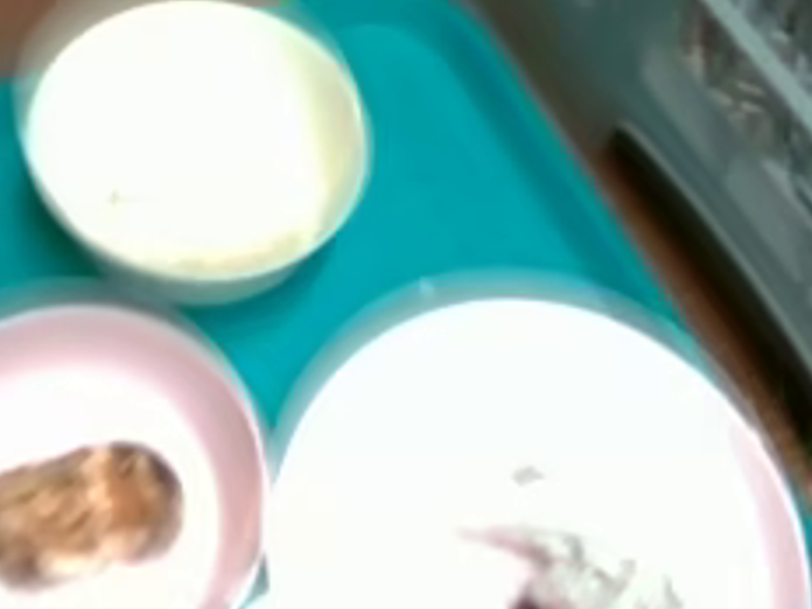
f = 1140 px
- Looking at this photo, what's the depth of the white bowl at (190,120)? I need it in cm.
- 43.2 cm
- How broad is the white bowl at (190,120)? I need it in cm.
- 11.8 cm
